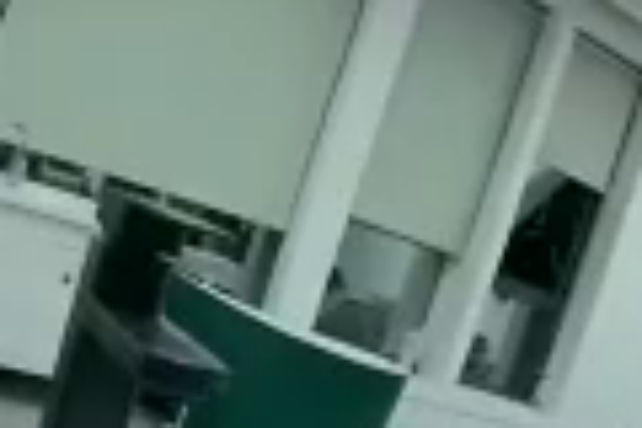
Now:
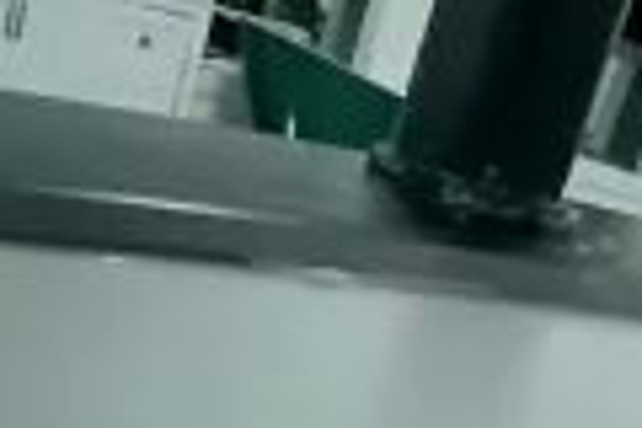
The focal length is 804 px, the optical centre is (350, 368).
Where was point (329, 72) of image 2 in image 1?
[237, 317]
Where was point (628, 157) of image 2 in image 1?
[524, 391]
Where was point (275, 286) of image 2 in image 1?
out of view
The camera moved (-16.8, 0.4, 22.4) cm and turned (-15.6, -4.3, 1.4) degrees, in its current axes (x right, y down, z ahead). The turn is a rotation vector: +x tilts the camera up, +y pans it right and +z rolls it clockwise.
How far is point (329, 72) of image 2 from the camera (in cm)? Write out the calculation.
Match in image 1: (237, 317)
Lens distortion: too large to triangulate
Estimated depth ≈ 269.4 cm
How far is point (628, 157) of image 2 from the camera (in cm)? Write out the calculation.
Match in image 1: (524, 391)
Lens distortion: too large to triangulate
Estimated depth ≈ 433.6 cm
